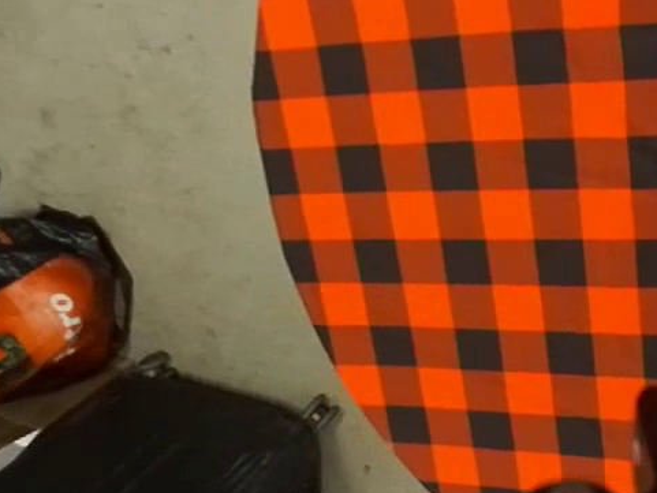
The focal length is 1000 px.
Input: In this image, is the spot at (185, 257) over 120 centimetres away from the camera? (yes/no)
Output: yes
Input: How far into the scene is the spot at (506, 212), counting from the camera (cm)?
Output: about 78.9 centimetres
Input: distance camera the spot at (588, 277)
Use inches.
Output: about 30.5 inches
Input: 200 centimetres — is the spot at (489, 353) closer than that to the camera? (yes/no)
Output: yes
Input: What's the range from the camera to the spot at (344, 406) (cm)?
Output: about 197.1 centimetres
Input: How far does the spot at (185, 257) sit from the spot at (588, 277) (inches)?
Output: about 52.6 inches
